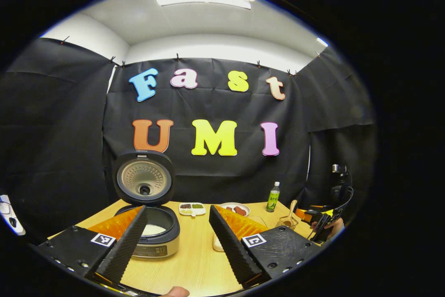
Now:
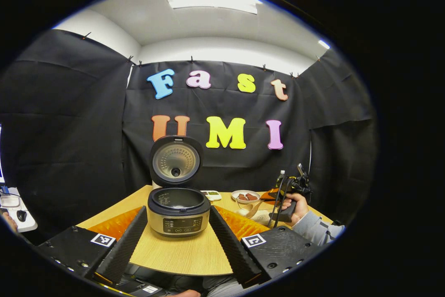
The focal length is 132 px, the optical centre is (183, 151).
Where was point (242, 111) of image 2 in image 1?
[233, 112]
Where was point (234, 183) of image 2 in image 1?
[223, 194]
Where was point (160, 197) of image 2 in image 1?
hidden
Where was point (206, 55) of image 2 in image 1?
[194, 52]
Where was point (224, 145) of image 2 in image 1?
[212, 152]
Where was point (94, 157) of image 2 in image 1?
[74, 166]
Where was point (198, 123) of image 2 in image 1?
[183, 128]
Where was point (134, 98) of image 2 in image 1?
[115, 101]
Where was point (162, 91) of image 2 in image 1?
[145, 93]
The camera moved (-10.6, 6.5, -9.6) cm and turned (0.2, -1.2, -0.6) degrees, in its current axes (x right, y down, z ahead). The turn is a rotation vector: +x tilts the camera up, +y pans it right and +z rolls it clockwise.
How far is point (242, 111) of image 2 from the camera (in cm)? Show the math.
Match in image 1: (233, 112)
Lens distortion: too large to triangulate
Estimated depth ~ 100.0 cm
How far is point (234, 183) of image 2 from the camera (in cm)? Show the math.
Match in image 1: (223, 194)
Lens distortion: too large to triangulate
Estimated depth ~ 99.9 cm
